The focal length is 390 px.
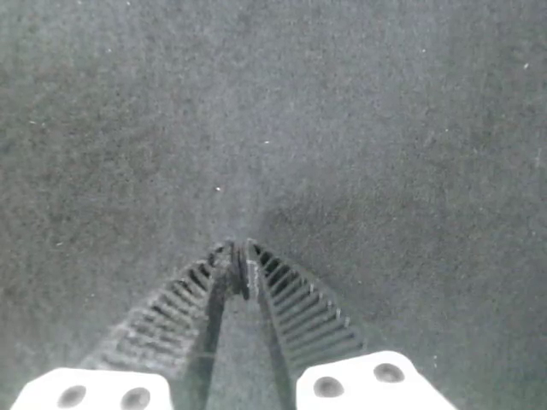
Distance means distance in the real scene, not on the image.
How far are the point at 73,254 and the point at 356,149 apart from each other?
114mm

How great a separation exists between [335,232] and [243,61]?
0.072 metres

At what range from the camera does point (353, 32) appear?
0.141m

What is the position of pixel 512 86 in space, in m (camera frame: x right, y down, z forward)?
(0.089, -0.041, 0.142)

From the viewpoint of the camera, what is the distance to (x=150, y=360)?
81 mm

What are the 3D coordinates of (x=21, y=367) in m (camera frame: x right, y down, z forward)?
(-0.096, 0.066, 0.151)

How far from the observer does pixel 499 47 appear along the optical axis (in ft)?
0.464

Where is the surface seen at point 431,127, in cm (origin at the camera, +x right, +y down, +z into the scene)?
(6.0, -2.6, 14.3)

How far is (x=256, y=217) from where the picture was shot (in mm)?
146

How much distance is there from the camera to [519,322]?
14.8 centimetres

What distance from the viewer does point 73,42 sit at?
143mm

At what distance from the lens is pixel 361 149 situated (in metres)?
0.144

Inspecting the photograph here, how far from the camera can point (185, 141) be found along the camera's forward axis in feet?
0.474

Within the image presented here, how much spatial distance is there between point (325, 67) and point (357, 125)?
24 millimetres

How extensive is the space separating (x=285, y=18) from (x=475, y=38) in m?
0.069

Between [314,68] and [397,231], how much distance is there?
0.222ft

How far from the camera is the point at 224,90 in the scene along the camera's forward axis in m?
0.143

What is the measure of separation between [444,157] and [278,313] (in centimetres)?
9.0
